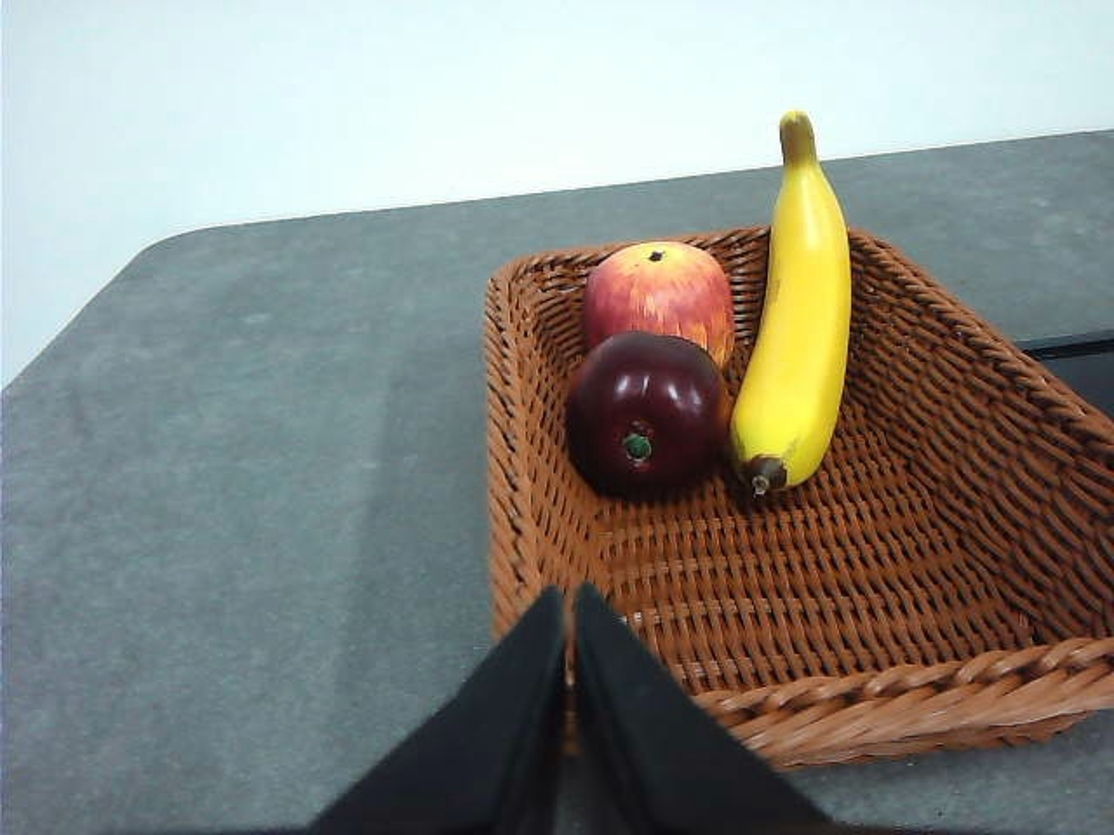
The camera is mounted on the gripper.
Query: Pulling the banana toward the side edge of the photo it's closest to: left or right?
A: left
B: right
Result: B: right
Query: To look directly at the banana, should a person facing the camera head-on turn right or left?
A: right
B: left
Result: B: left
